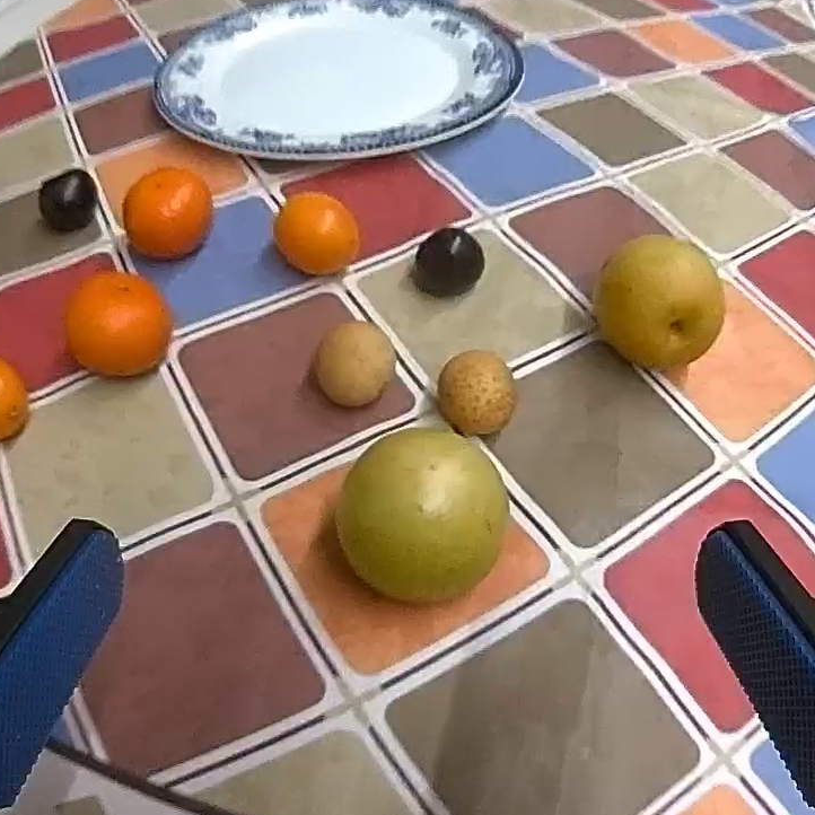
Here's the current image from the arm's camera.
depth at the big yellow-green fruit at pixel (421, 506)	17 cm
the big yellow-green fruit at pixel (421, 506) real width	4 cm
camera depth of the small orange at pixel (120, 327)	23 cm
depth of the blue-rimmed white plate	40 cm
estimated 3D distance, the small orange at pixel (120, 327) to the big yellow-green fruit at pixel (421, 506)	12 cm
